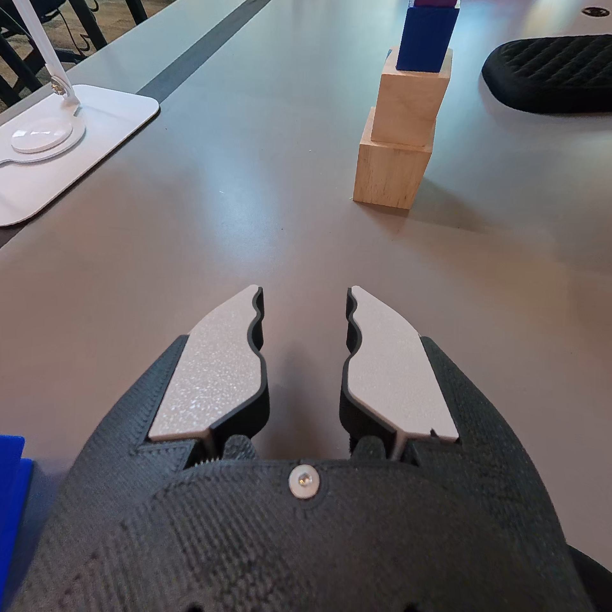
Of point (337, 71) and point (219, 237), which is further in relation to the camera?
point (337, 71)

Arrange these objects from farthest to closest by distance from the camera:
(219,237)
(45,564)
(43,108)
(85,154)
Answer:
(43,108) → (85,154) → (219,237) → (45,564)

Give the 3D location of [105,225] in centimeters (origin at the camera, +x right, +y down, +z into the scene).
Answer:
(-18.1, -7.3, 23.3)

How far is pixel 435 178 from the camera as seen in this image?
23.8 cm

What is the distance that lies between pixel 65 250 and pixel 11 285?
46 millimetres

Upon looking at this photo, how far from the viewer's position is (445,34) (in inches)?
5.30

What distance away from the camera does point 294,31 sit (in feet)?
1.317

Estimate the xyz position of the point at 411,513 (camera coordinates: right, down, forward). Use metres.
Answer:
(0.019, 0.037, 0.046)

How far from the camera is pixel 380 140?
0.186 meters

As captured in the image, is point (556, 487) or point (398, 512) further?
point (556, 487)

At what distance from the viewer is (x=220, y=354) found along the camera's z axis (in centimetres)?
8.4

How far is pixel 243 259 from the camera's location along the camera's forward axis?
0.208 m

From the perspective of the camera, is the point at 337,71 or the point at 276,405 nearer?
the point at 276,405

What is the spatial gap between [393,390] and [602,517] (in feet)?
0.502

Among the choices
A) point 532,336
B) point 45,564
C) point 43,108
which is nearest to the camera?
point 45,564

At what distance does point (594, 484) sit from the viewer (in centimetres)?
13.1

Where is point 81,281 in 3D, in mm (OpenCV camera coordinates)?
(-180, -20, 206)

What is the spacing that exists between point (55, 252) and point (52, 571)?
265mm

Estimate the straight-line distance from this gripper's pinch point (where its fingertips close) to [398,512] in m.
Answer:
0.110

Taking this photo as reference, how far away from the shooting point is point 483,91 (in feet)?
0.977

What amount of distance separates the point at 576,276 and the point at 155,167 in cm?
38.1

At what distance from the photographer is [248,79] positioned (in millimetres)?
340

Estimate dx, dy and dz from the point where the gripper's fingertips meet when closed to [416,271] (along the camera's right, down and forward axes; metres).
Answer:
(0.084, -0.017, 0.050)

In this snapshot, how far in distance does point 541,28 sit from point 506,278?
0.447 metres

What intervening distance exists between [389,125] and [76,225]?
10.91 inches

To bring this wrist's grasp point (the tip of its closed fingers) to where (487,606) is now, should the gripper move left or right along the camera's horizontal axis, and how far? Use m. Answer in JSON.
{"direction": "right", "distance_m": 0.026}

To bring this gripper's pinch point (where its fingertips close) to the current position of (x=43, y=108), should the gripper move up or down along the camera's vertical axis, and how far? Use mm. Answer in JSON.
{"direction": "up", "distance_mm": 238}
